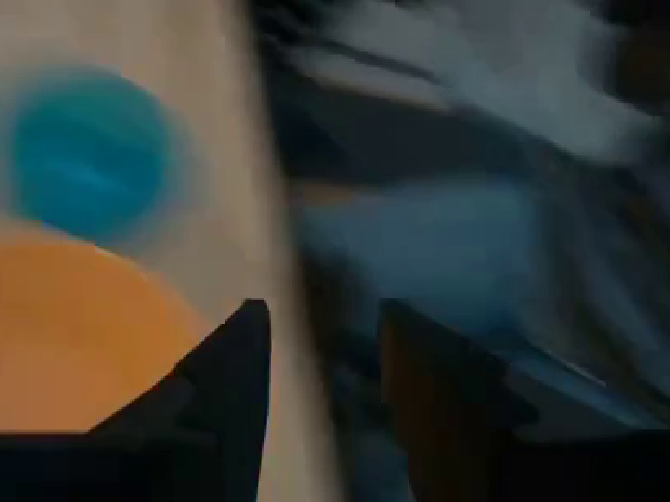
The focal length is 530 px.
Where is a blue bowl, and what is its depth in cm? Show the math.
Pixel: (90, 136)
Endpoints: (8, 120), (165, 183)
Size in the image = sqrt((165 - 8)^2 + (183 - 120)^2) = 169 px
Actual size: about 11.0 cm
Depth = focal length * actual size / size in the image = 530 * 11.0 / 169 = 34.5 cm
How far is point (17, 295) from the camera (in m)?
0.215
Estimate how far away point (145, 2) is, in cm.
46.5
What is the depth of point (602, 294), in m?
0.569
